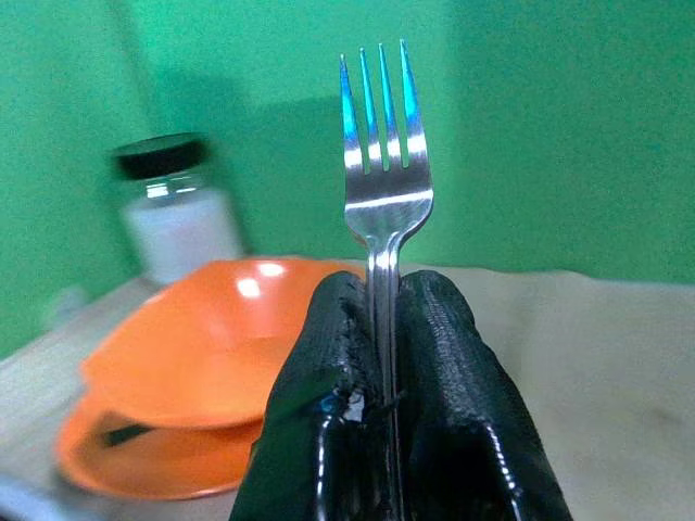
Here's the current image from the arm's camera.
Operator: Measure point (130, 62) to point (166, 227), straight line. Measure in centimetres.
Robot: 19.7
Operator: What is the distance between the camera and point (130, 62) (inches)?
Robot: 19.0
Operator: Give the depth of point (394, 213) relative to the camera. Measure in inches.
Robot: 4.5
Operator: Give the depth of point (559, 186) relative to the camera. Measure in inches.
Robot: 14.1
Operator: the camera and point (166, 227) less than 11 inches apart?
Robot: no
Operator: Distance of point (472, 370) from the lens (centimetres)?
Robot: 6.3
